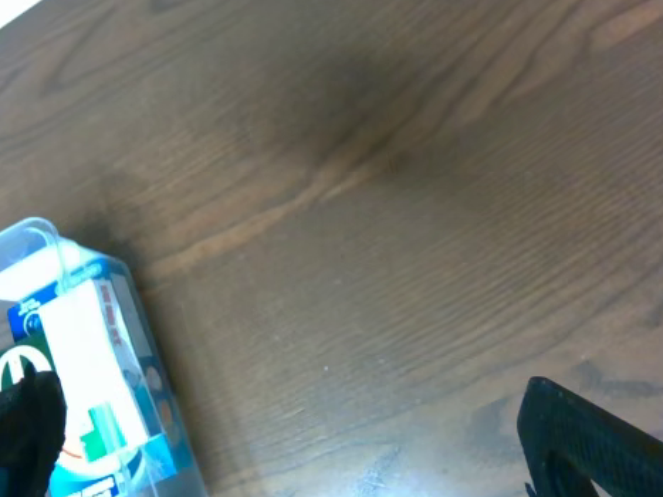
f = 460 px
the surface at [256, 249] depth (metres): 0.362
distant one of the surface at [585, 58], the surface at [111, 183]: surface at [111, 183]
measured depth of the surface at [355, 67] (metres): 0.376
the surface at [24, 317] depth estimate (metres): 0.340
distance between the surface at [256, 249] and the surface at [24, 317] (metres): 0.189
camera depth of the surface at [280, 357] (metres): 0.344
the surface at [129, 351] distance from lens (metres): 0.322
